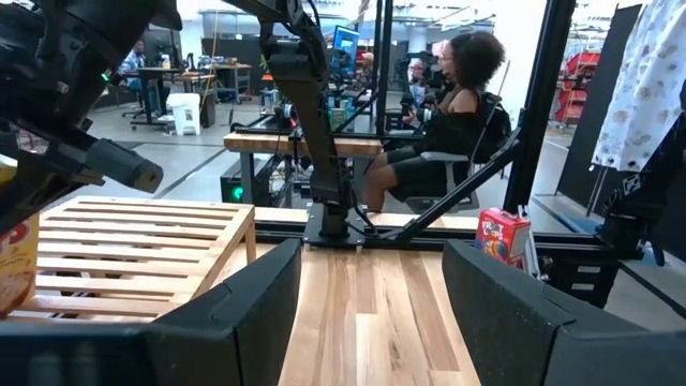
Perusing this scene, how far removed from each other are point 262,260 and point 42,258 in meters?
0.374

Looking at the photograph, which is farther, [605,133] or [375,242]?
[605,133]

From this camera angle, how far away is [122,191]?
9.921 feet

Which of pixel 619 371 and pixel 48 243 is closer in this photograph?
pixel 619 371

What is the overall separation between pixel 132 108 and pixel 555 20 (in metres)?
6.387

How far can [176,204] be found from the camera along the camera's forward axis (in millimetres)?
481

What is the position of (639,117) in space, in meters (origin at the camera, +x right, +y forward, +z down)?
(2.172, 2.534, -0.580)

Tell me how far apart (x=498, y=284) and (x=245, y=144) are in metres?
1.678

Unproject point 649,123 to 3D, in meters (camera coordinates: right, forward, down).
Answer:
(2.237, 2.528, -0.531)

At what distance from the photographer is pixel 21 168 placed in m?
0.226

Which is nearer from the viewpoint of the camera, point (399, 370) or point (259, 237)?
point (399, 370)

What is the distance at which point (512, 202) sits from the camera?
2.303 ft

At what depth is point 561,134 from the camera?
4613mm

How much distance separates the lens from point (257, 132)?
1803 mm

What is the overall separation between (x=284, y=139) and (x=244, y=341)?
5.444 feet

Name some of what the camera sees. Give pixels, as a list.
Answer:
- yellow box [16, 263]

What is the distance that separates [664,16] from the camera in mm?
2367

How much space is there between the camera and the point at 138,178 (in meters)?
0.234
